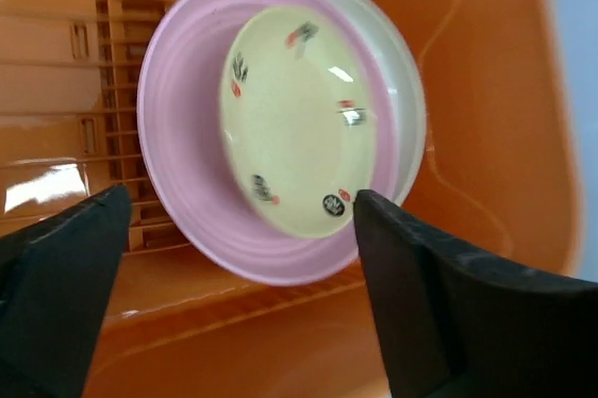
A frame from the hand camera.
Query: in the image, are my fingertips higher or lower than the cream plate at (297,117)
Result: lower
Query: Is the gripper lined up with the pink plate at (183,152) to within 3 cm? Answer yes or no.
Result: no
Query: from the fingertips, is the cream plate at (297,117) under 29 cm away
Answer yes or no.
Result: yes
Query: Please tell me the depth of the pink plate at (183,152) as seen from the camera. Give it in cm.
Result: 24.6 cm
